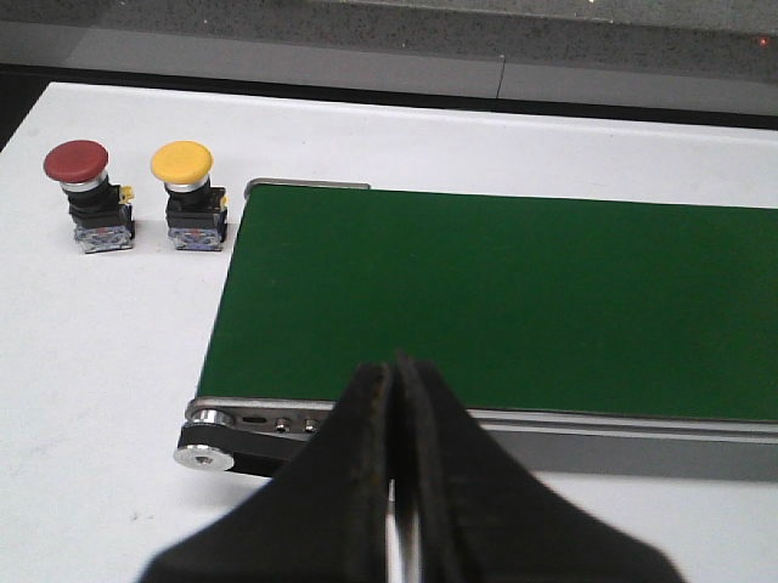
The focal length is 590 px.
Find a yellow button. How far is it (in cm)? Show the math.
Pixel: (179, 163)
Endpoints: (152, 162), (212, 162)
Span in pixels = 212 − 152 = 60 px
Actual span ≈ 3.7 cm
Distance from the camera = focal length × actual span / span in pixels = 590 × 3.7 / 60 = 36.4 cm
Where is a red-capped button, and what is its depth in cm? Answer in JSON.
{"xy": [77, 160], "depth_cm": 37.7}
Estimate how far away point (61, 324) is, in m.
0.39
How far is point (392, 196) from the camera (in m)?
0.38
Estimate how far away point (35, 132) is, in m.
0.51
